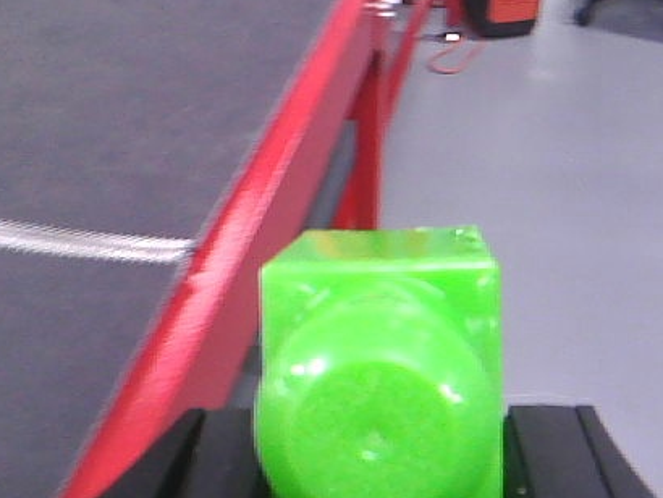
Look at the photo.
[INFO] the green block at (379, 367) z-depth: 9.1 cm.
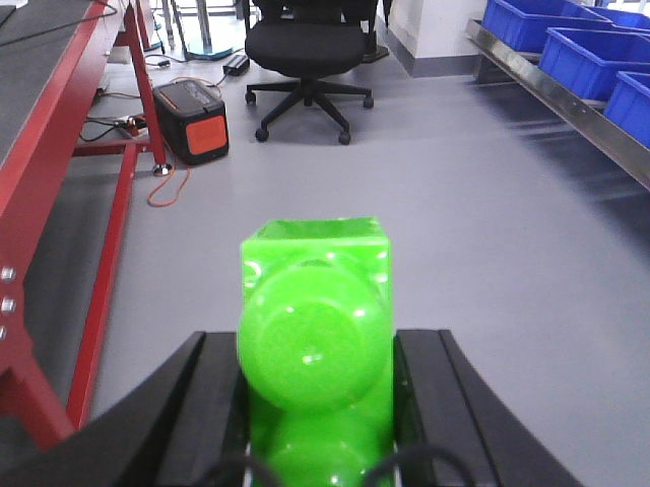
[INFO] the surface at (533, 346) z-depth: 143.5 cm.
